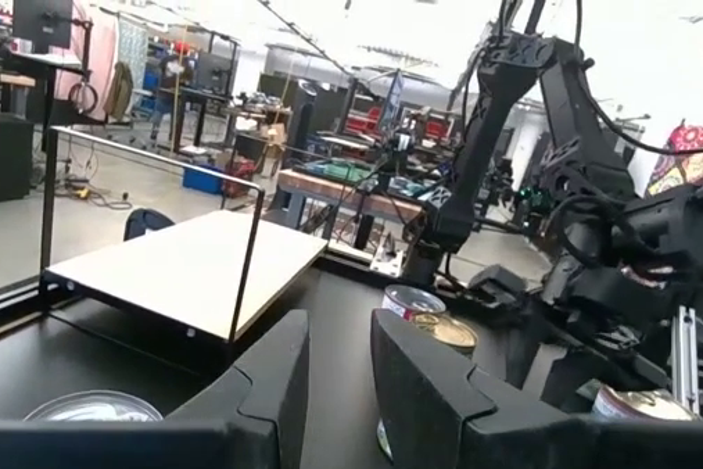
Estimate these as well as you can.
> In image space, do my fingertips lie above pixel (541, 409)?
Yes
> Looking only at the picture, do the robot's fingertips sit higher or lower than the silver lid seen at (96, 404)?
Higher
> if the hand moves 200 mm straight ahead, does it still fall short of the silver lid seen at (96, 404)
no
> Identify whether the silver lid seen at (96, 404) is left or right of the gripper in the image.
Left!
